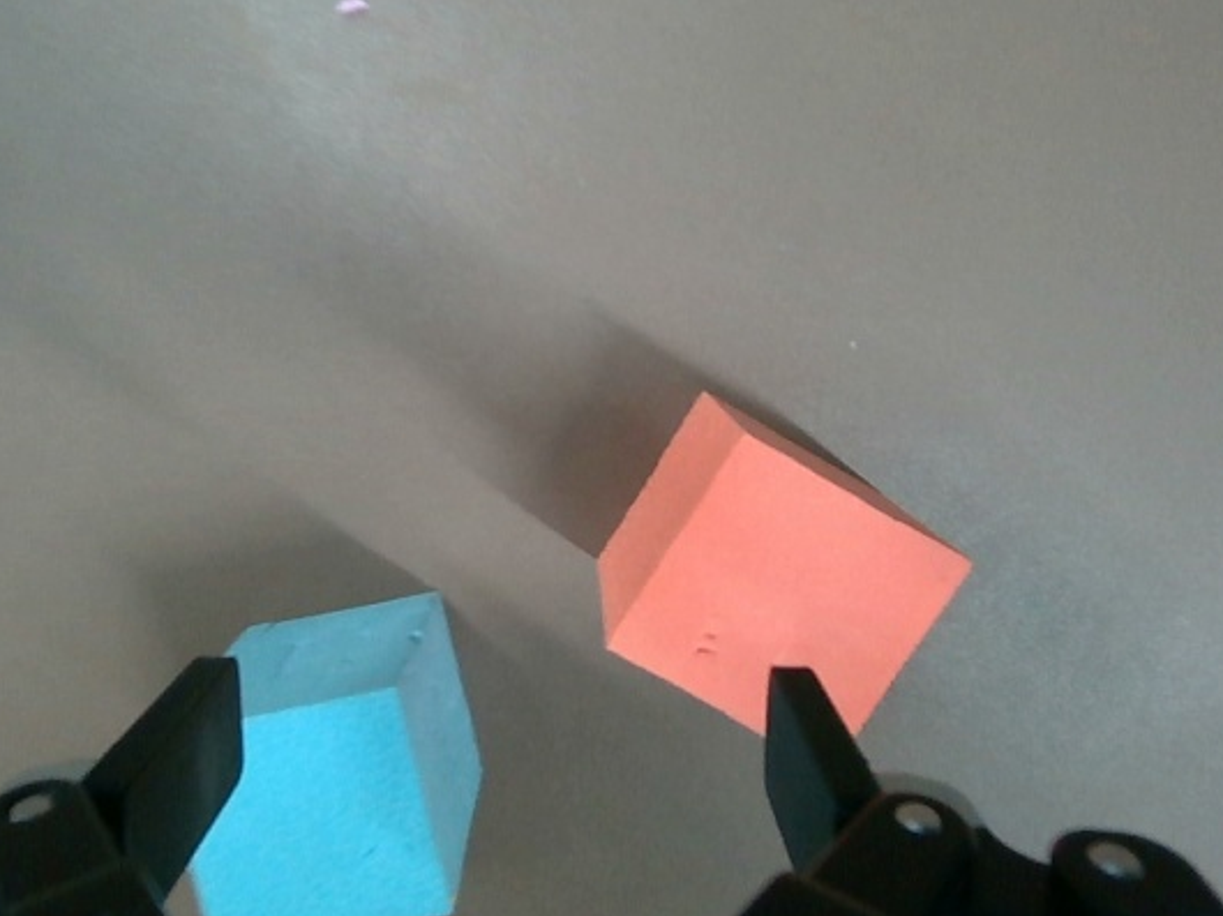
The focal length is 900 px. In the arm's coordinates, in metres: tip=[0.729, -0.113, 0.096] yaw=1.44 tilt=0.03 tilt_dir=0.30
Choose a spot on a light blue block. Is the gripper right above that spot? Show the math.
Light blue block: at (347, 820)
Spot straight below the gripper: (521, 549)
Gap right in the image ≈ -0.039 m
Gap up in the image ≈ -0.046 m
Image right, in the arm's axes = (cos(yaw), sin(yaw)) = (cos(1.44), sin(1.44)) = (0.130, 0.991)
Image up, in the arm's axes = (-sin(yaw), cos(yaw)) = (-0.991, 0.130)
Move = gap right · image right + gap up · image up = -0.039 · (0.130, 0.991) + (-0.046) · (-0.991, 0.130) = (0.041, -0.045) m
Goal = tip + move = (0.729, -0.113) + (0.041, -0.045) = (0.770, -0.158) m
Length of the move = √(0.041² + (-0.045)²) = 0.061 m
Lined up (within 0.02 m)? 0.061 ≥ 0.02, so no
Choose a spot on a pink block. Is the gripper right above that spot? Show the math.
Pink block: at (755, 559)
Spot straight below the gripper: (521, 549)
Gap right in the image ≈ 0.054 m
Gap up in the image ≈ 0.015 m
Image right, in the arm's axes = (cos(yaw), sin(yaw)) = (cos(1.44), sin(1.44)) = (0.130, 0.991)
Image up, in the arm's axes = (-sin(yaw), cos(yaw)) = (-0.991, 0.130)
Move = gap right · image right + gap up · image up = 0.054 · (0.130, 0.991) + 0.015 · (-0.991, 0.130) = (-0.008, 0.055) m
Goal = tip + move = (0.729, -0.113) + (-0.008, 0.055) = (0.721, -0.058) m
Length of the move = √((-0.008)² + 0.055²) = 0.056 m
Lined up (within 0.02 m)? 0.056 ≥ 0.02, so no
